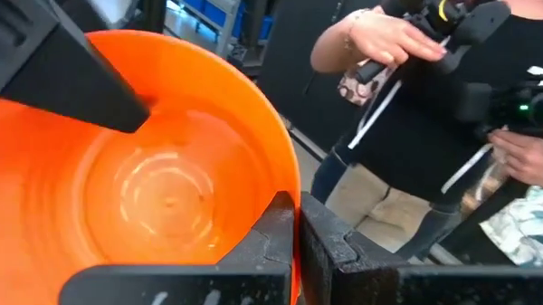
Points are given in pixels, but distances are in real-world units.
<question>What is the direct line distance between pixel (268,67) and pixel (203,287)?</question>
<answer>About 2646 mm</answer>
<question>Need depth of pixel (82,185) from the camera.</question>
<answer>About 137 mm</answer>
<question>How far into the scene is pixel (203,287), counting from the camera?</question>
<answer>About 33 mm</answer>
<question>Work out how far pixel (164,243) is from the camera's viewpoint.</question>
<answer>About 148 mm</answer>
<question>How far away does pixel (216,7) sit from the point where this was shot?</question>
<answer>About 2601 mm</answer>
